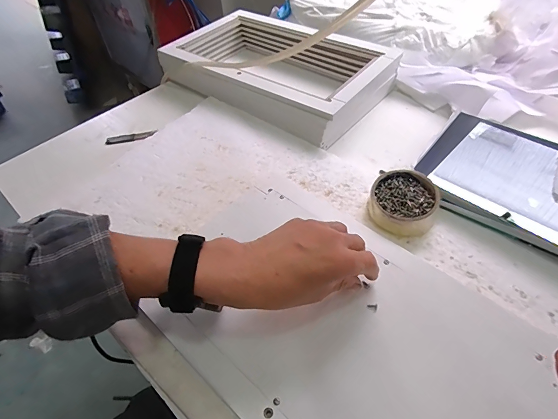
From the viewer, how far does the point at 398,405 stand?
0.318 metres

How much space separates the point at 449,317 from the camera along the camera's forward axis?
1.220 feet

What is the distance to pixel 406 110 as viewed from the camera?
663mm

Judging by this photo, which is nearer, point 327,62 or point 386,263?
point 386,263

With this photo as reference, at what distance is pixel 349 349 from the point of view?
34.8 cm

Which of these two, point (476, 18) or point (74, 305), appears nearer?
point (74, 305)

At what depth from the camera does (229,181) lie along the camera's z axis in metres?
0.529

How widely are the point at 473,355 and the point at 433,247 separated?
133 mm

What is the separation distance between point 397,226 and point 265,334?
20.9cm

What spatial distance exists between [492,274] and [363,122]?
0.354m

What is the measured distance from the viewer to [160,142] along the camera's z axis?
60.9cm

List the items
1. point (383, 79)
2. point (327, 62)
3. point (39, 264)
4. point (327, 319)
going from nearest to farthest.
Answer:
point (39, 264), point (327, 319), point (383, 79), point (327, 62)

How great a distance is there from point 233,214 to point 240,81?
0.302 meters

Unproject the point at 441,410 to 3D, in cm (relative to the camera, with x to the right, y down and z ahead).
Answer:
(14.7, 18.2, 31.1)

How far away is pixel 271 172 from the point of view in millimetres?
532

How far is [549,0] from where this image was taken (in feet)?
2.123

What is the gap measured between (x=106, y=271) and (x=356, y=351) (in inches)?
9.71

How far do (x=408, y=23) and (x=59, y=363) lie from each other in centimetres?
146.9

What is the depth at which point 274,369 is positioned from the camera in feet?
1.091

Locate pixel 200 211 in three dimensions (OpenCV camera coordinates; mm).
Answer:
(-112, 3, 490)

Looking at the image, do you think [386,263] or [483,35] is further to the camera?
[483,35]

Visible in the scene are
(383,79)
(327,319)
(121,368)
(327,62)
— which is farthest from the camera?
(121,368)

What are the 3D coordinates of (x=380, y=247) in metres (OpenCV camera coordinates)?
(0.125, 0.046, 0.423)
